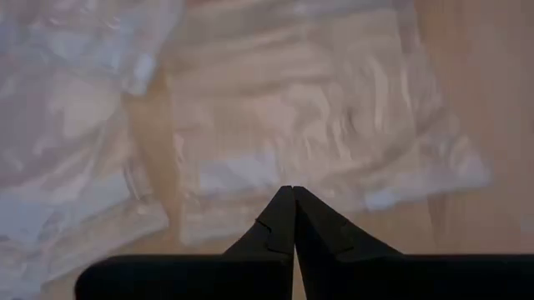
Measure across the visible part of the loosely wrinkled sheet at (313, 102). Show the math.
Real span ≈ 16.3 cm
Edge pixels: (173, 128), (434, 80)
Span in the image = √((434 - 173)² + (128 - 80)²) = 265 px
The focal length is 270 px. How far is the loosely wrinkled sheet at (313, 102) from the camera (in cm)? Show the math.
Distance from the camera = focal length · real span / span in the image = 270 · 16.3 / 265 = 16.6 cm
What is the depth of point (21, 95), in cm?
17.2
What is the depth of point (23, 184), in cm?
15.8
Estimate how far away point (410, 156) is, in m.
0.155
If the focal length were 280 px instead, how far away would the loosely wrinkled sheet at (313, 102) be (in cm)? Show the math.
Distance from the camera = focal length · real span / span in the image = 280 · 16.3 / 265 = 17.2 cm
